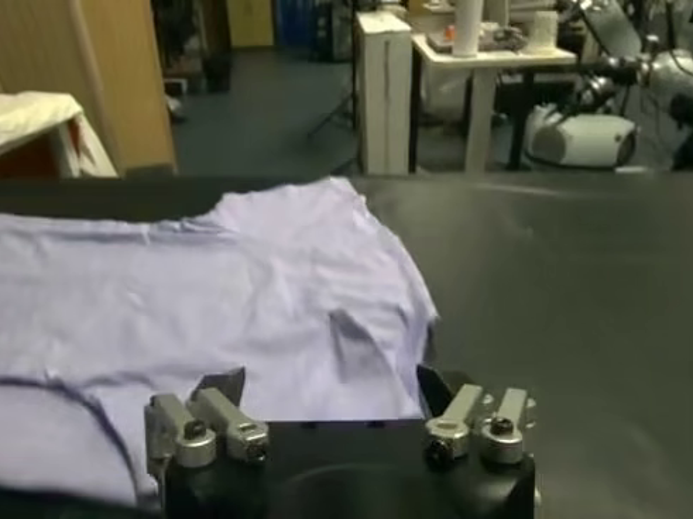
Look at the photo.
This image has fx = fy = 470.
**Guess how far the spot at pixel column 220, row 61 is from the lens. Use feet.**
about 15.8 feet

**Given the spot at pixel column 136, row 346 and the spot at pixel column 21, row 31, return the one closer to the camera.**
the spot at pixel column 136, row 346

**What is the true 3D distance from the spot at pixel column 546, row 131 to the spot at pixel column 551, row 367 in feet?**
about 8.4 feet

**What's the depth of the spot at pixel column 545, row 24 in this frame in feet?**
about 4.0 feet

**depth of the spot at pixel column 551, row 367
Use feet.**
about 1.0 feet

**Now find how far the spot at pixel column 220, row 61 is from the spot at pixel column 545, row 24. Use feet.**
about 14.1 feet

